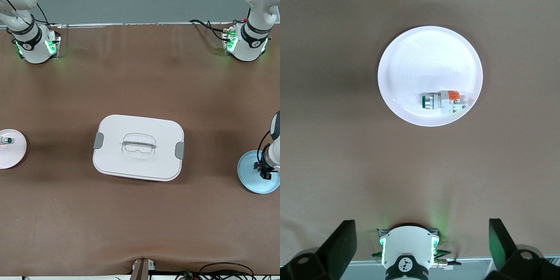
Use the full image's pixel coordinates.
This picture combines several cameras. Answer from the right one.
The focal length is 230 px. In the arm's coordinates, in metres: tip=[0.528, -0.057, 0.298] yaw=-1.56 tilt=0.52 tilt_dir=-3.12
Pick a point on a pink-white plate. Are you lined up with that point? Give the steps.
Pink-white plate: pixel (424, 65)
Spot straight below the gripper: (427, 75)
Offset right in the image ≈ -0.006 m
Offset up in the image ≈ 0.019 m
Image right, in the arm's axes = (cos(yaw), sin(yaw)) = (cos(-1.56), sin(-1.56)) = (0.011, -1.000)
Image up, in the arm's axes = (-sin(yaw), cos(yaw)) = (1.000, 0.011)
Move = offset right × image right + offset up × image up = -0.006 × (0.011, -1.000) + 0.019 × (1.000, 0.011) = (0.019, 0.006) m
Target = tip + move = (0.528, -0.057) + (0.019, 0.006) = (0.547, -0.051) m
Distance to move = √(0.019² + 0.006²) = 0.01992 m
Lined up (within 0.02 m)? 0.01992 < 0.02, so yes
